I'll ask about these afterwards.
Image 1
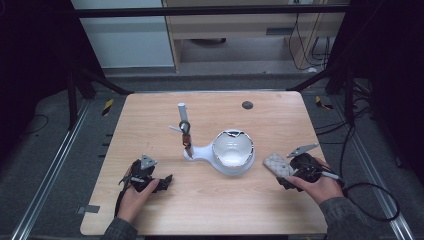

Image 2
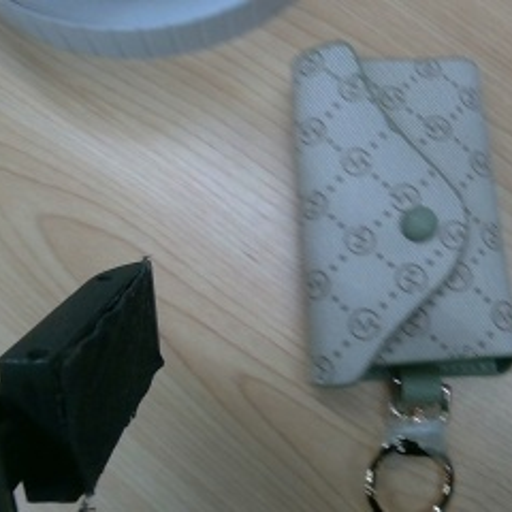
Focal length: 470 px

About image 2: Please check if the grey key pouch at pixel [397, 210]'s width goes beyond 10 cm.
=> No
